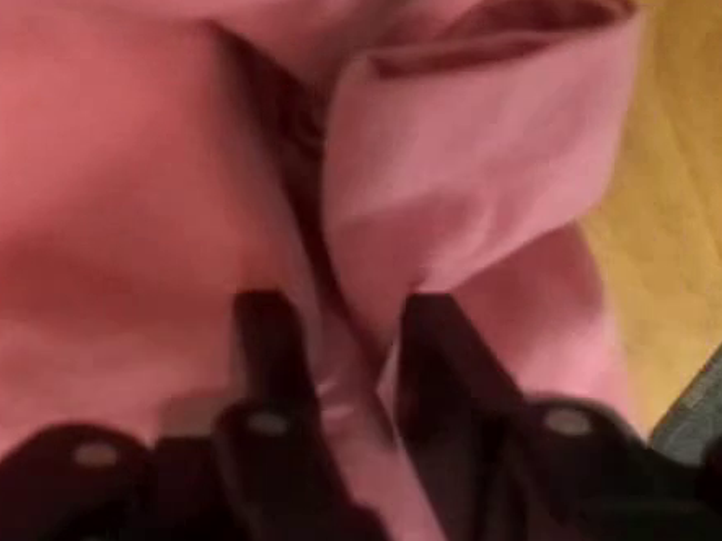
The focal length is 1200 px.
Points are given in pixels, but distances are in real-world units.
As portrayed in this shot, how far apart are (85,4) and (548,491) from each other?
0.350 feet

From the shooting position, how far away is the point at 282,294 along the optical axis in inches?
6.69

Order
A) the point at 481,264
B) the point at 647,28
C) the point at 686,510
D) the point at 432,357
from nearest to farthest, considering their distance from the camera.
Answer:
the point at 686,510 < the point at 432,357 < the point at 481,264 < the point at 647,28

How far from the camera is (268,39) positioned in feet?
0.627

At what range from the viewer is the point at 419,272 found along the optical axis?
17.8 cm

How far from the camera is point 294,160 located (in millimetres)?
200

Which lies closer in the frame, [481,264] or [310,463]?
[310,463]

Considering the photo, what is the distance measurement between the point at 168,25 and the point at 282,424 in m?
0.086

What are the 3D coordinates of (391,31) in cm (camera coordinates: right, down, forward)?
(0.5, -3.8, 19.2)

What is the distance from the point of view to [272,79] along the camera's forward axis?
0.200 meters

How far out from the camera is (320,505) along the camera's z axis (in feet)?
0.354

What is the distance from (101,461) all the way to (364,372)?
0.069m

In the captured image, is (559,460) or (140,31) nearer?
(559,460)

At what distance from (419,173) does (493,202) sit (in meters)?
0.013

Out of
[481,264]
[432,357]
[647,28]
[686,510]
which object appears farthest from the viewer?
[647,28]

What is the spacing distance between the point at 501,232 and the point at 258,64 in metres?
0.050

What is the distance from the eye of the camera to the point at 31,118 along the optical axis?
187 millimetres

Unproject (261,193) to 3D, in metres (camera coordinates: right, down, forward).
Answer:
(-0.016, -0.012, 0.191)

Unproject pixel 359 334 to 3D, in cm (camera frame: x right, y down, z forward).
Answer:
(-0.1, 1.0, 18.3)

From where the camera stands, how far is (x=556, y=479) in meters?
0.125

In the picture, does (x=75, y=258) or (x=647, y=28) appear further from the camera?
(x=647, y=28)

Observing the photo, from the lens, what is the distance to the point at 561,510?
118mm
